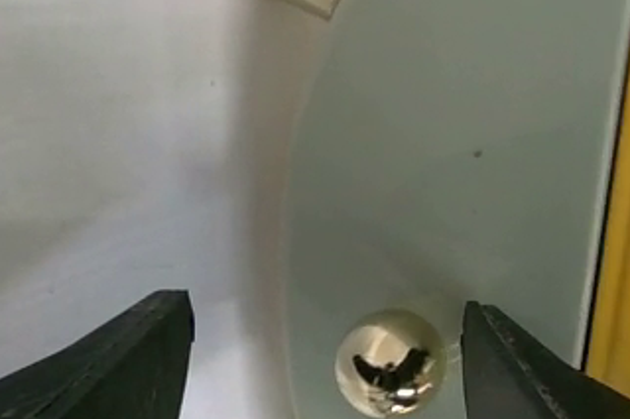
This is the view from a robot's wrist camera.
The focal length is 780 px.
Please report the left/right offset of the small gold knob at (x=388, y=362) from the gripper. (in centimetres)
1.3 right
